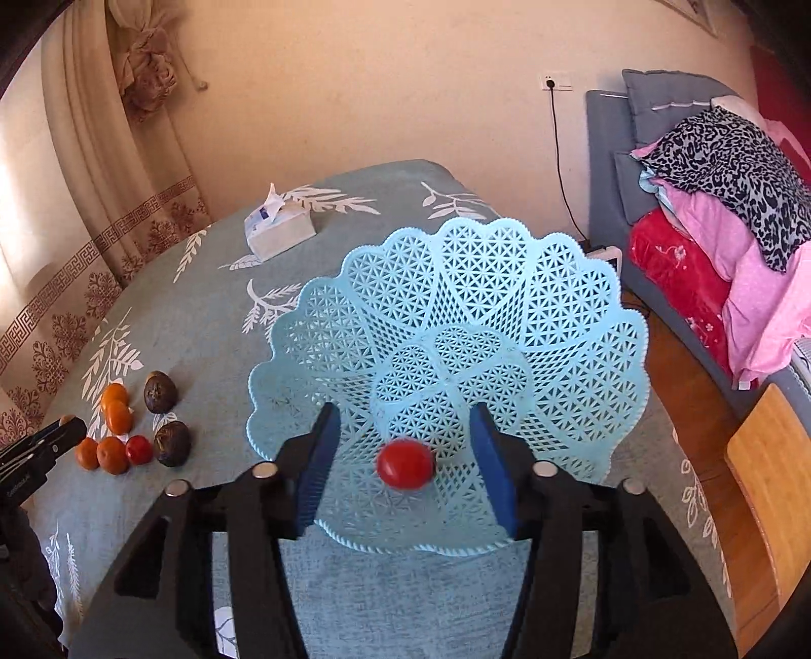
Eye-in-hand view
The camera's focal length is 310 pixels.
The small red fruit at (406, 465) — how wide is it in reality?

0.028 m, roughly.

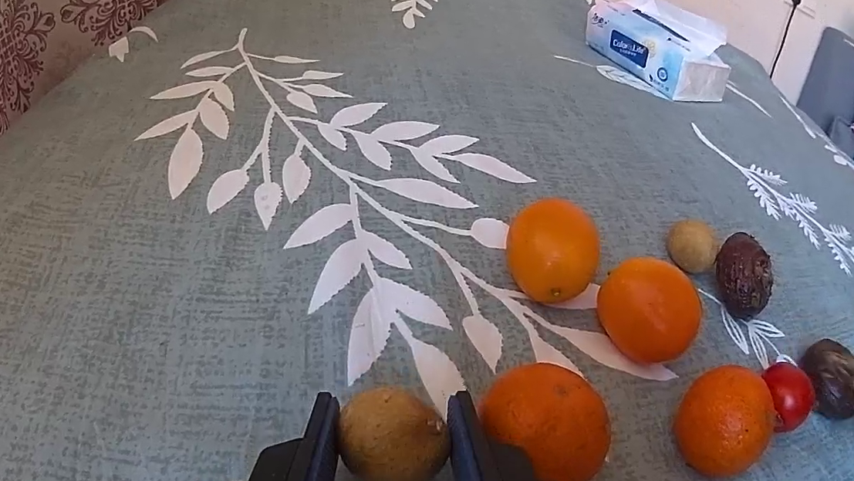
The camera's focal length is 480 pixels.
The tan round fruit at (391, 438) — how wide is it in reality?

0.028 m, roughly.

